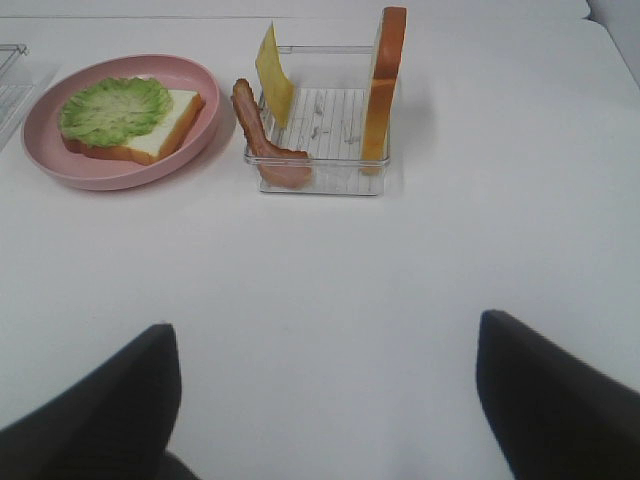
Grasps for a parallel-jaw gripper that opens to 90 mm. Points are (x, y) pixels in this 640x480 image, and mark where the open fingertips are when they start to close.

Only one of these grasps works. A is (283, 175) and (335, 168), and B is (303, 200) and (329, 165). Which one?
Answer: B

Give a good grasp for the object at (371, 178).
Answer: [[298, 193], [321, 154]]

